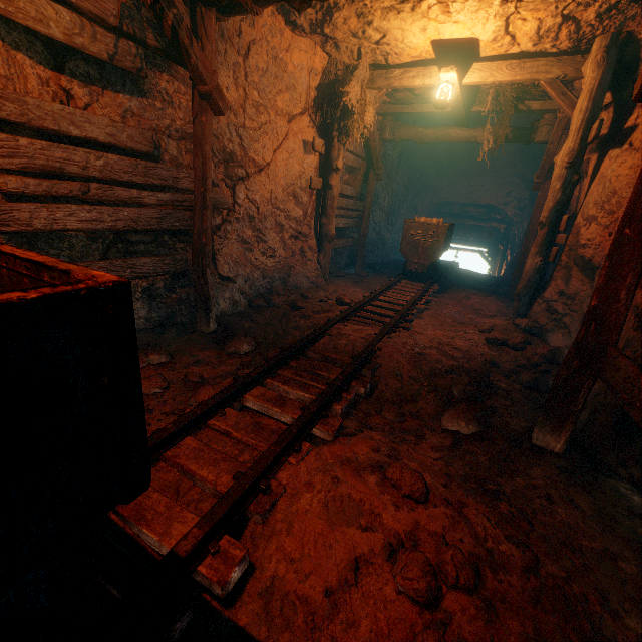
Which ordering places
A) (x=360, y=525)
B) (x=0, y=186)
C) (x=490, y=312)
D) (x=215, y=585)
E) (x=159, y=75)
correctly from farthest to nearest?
(x=490, y=312) > (x=159, y=75) > (x=0, y=186) > (x=360, y=525) > (x=215, y=585)

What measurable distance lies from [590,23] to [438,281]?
503 cm

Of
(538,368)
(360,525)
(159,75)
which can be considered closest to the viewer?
(360,525)

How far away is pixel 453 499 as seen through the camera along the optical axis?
2.14m

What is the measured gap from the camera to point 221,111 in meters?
3.68

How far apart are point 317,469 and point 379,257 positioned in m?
11.1

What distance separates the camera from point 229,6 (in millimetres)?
3391

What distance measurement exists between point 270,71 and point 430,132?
15.7 feet

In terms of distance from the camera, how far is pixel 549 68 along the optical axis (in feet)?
16.8

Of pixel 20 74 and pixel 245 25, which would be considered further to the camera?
pixel 245 25

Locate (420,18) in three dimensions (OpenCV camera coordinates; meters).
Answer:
(1.45, -4.38, 4.65)

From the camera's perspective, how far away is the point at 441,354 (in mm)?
4156

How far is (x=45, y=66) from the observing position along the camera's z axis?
2.85m

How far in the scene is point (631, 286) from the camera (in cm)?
227

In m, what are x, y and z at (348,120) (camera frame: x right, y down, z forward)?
(0.55, -4.02, 6.44)

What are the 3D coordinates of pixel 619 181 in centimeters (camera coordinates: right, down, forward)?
(408, -191, 439)

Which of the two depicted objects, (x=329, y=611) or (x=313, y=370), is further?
(x=313, y=370)

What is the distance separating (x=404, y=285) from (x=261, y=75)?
16.0ft

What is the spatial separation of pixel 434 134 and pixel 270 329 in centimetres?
692

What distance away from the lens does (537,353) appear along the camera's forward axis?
14.5 ft

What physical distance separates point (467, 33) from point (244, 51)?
343cm

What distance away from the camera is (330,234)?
23.5 feet

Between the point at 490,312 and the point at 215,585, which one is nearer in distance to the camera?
the point at 215,585
